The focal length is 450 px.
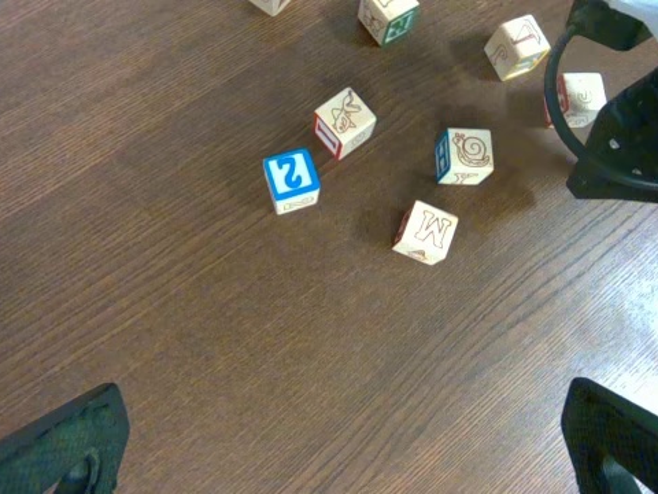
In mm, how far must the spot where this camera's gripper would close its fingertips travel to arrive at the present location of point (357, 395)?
202

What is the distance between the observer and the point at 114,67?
32.2 centimetres

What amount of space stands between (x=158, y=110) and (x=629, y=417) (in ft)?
1.062

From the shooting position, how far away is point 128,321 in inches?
11.27

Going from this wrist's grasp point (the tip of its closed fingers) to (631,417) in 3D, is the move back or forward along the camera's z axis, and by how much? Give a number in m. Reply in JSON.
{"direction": "back", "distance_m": 0.022}

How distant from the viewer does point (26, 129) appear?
0.308m

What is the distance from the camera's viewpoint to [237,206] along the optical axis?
0.307 meters

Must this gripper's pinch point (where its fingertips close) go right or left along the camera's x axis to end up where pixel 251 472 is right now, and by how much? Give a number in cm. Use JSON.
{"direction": "left", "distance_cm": 5.0}

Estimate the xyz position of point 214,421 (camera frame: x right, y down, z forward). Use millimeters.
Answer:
(-71, 108, 277)

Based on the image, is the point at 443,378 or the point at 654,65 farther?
the point at 654,65

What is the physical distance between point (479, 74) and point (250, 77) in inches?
6.96

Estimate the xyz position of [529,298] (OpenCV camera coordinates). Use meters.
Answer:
(0.143, 0.037, 0.309)

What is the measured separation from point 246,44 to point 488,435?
12.81 inches

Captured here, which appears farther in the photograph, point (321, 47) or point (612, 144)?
point (321, 47)

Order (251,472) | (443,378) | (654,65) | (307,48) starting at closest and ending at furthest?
(251,472) → (443,378) → (307,48) → (654,65)

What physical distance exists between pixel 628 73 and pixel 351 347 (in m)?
0.321

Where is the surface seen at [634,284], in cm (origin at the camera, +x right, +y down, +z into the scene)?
(22.6, 2.8, 31.8)

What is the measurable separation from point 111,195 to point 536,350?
1.011 ft

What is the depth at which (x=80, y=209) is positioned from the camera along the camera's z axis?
29.9 centimetres

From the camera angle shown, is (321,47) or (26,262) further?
(321,47)

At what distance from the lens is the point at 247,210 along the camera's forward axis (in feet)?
1.008

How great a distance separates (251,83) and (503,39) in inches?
7.46

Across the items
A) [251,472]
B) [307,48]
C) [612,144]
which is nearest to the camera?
[612,144]

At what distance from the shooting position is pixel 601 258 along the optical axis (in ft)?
1.050

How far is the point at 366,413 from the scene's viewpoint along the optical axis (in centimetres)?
28.5

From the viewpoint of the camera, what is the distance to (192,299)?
292mm

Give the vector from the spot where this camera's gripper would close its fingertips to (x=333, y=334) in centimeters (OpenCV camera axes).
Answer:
(0.0, 2.4, 19.9)
